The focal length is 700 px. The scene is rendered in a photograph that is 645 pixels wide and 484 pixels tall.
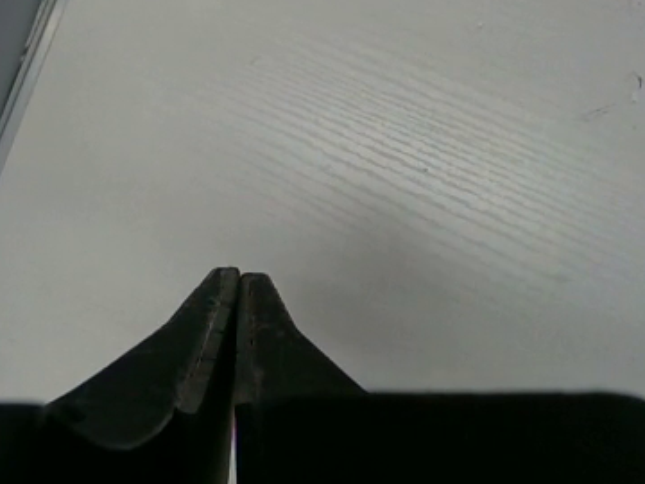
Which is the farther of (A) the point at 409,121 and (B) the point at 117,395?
(A) the point at 409,121

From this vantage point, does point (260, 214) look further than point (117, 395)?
Yes

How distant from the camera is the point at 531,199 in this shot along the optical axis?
23.5cm

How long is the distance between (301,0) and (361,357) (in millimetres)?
124

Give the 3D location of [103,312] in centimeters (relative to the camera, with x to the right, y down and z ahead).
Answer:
(-7.9, 2.5, 24.8)

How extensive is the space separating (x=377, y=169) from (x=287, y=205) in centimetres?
3.3

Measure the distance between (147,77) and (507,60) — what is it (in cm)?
12.4

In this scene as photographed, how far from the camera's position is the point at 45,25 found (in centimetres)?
24.7

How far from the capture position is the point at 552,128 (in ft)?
0.768

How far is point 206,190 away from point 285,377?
16.3 centimetres

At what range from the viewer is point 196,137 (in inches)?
9.57

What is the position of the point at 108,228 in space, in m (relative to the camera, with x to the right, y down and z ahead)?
(-0.077, -0.005, 0.247)

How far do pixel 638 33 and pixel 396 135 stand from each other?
0.084 meters

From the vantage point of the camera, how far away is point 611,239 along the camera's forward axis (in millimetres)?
234

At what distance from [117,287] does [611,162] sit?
6.81 inches

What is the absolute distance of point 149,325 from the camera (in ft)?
0.809

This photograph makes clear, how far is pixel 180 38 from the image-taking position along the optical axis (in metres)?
0.243

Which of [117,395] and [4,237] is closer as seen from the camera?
[117,395]

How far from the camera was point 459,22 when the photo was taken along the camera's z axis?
0.235 meters

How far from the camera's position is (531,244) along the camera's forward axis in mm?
236

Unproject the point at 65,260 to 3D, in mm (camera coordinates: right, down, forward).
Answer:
(-93, 7, 248)
